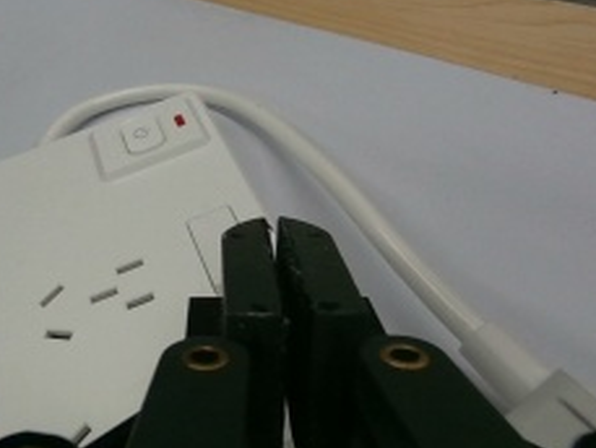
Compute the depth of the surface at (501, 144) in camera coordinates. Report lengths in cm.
20.9 cm
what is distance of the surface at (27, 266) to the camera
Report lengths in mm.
158 mm
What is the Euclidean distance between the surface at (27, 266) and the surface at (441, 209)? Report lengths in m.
0.131 m
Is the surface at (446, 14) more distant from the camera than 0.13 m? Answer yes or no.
Yes
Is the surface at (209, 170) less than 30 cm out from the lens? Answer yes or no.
Yes
